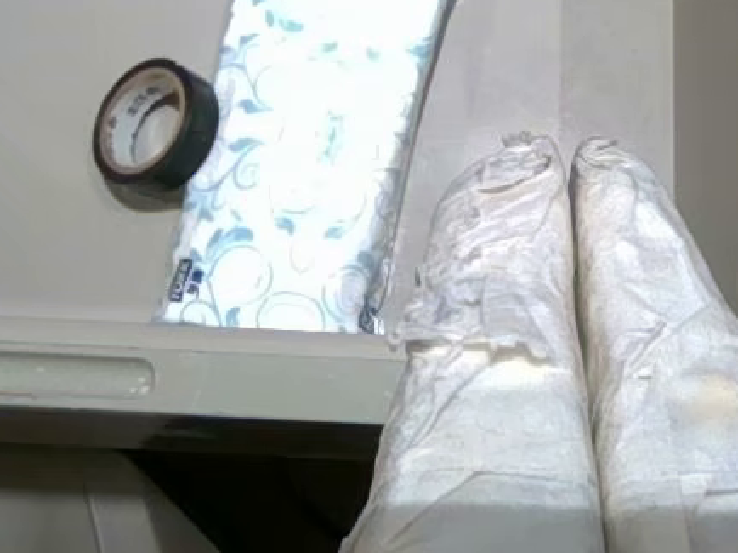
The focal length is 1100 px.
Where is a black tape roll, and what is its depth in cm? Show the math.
Location: (158, 84)
Endpoints: (126, 185), (185, 68)
Span in the image = √((185 − 126)² + (185 − 68)²) = 131 px
True span ≈ 6.1 cm
Depth = focal length × true span / span in the image = 1100 × 6.1 / 131 = 51.2 cm
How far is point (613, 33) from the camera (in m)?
0.554
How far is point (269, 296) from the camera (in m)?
0.483
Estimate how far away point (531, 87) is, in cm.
54.7
